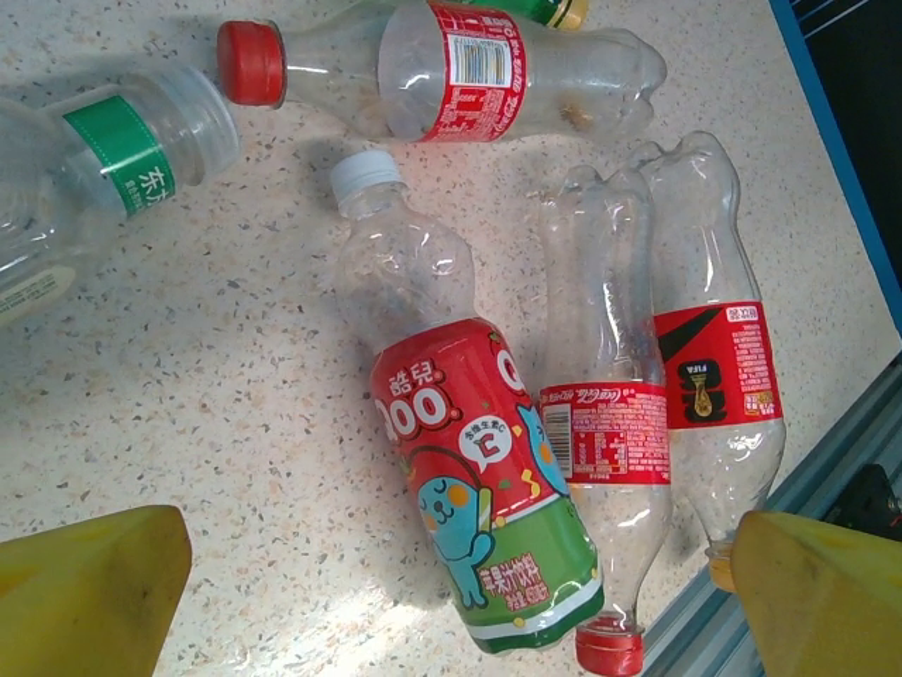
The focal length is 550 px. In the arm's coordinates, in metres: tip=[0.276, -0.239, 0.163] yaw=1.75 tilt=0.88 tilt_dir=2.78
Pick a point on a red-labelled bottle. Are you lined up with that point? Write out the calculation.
Red-labelled bottle: pixel (602, 384)
Where the gripper would land if lowered straight down: (260, 502)
Error right in the image ≈ 0.134 m
Error up in the image ≈ 0.052 m
Image right, in the arm's axes = (cos(yaw), sin(yaw)) = (cos(1.75), sin(1.75)) = (-0.178, 0.984)
Image up, in the arm's axes = (-sin(yaw), cos(yaw)) = (-0.984, -0.178)
Move = error right × image right + error up × image up = 0.134 × (-0.178, 0.984) + 0.052 × (-0.984, -0.178) = (-0.075, 0.123) m
New position = tip + move = (0.276, -0.239) + (-0.075, 0.123) = (0.201, -0.116) m
Distance to move = √((-0.075)² + 0.123²) = 0.144 m
Lined up (within 0.02 m)? 0.144 ≥ 0.02, so no
